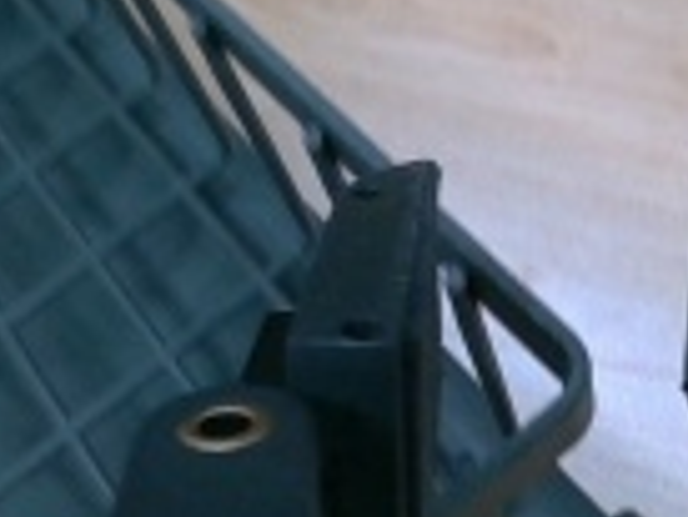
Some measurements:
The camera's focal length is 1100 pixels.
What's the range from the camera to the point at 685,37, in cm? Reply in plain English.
Looking through the camera, the point at 685,37 is about 24.7 centimetres away.
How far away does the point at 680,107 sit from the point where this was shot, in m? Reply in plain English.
The camera is separated from the point at 680,107 by 0.238 metres.
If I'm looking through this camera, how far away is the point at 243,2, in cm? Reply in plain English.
The distance between the lens and the point at 243,2 is 29.2 centimetres.
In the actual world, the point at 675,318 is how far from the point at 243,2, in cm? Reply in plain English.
The actual distance between the point at 675,318 and the point at 243,2 is close to 14.5 centimetres.
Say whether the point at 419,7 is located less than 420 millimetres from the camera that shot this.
yep
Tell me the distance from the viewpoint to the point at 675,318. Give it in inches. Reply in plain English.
The distance between the lens and the point at 675,318 is 8.4 inches.
